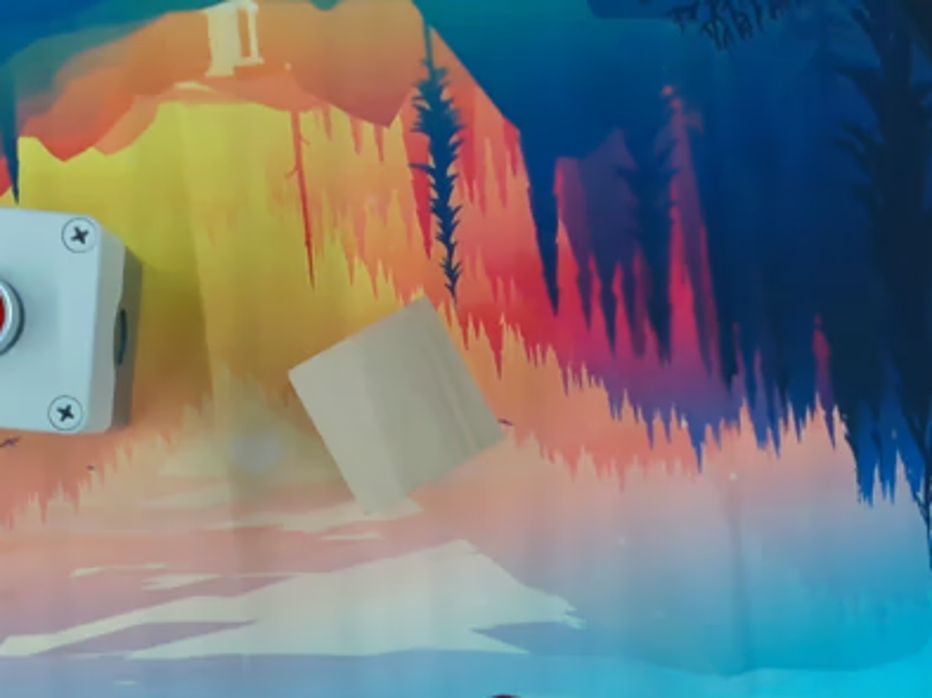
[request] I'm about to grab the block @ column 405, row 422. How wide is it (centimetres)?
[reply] About 5.9 cm.
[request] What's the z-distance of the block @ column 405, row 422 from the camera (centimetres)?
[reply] About 38.8 cm.
